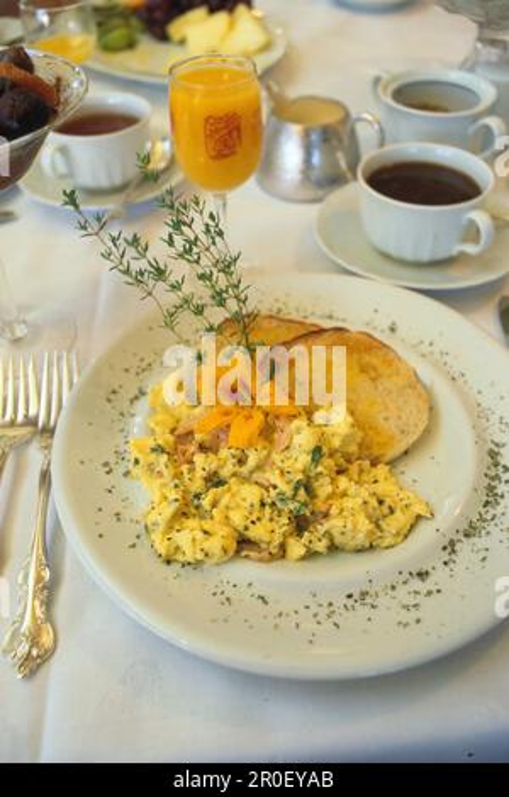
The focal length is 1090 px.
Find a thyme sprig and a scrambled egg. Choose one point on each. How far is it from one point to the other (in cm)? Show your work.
Thyme sprig: at (185, 248), depth ≈ 64.4 cm
Scrambled egg: at (267, 490), depth ≈ 60.7 cm
Offset in the image plane ≈ 14.7 cm
Depth offset = 64.4 - 60.7 = 3.7 cm
Distance = √(offset in the image plane² + depth offset²) = √(14.7² + 3.7²) = 15.2 cm
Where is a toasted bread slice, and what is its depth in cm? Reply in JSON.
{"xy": [377, 392], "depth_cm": 67.6}
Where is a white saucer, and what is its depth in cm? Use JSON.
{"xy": [89, 197], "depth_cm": 89.5}
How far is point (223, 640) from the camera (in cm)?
55.8
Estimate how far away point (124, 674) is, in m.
0.58
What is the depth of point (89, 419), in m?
0.67
